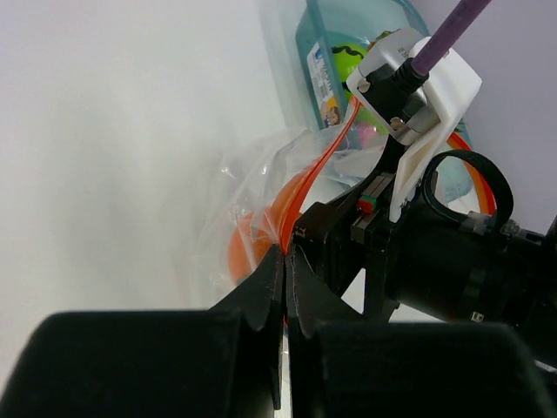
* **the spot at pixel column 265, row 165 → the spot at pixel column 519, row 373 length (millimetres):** 406
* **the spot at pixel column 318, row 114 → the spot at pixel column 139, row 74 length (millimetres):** 235
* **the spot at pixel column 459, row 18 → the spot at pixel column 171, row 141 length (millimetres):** 330
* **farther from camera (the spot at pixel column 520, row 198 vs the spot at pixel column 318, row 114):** spot at pixel column 520, row 198
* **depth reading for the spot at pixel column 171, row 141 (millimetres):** 383
